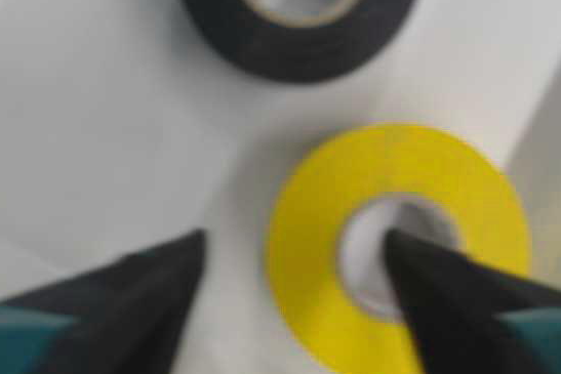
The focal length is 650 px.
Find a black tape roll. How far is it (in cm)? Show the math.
Pixel: (274, 50)
Edge pixels: (200, 30), (396, 30)
Apparent size = 396 − 200 = 196 px
True size ≈ 5.3 cm
Depth = focal length × true size ÷ apparent size = 650 × 5.3 ÷ 196 = 17.6 cm
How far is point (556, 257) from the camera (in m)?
0.193
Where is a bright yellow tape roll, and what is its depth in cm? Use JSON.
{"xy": [360, 165], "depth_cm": 18.3}
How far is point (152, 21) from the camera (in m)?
0.194
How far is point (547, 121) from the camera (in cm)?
20.2
